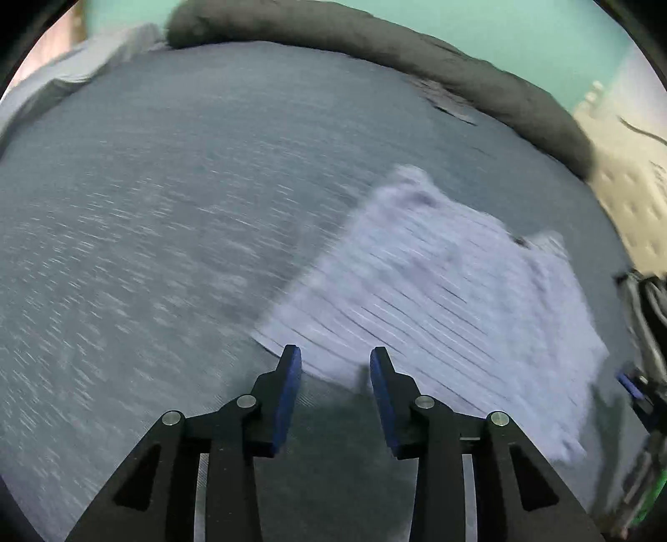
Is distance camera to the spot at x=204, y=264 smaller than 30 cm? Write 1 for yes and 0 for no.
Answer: 1
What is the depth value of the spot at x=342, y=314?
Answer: 15.6 cm
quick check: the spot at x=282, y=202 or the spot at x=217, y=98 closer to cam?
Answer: the spot at x=282, y=202
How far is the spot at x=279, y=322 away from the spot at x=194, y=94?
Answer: 38.3 cm
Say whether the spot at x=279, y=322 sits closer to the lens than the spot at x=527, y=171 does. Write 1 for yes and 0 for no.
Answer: 1
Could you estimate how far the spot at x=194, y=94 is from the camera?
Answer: 27.1 cm
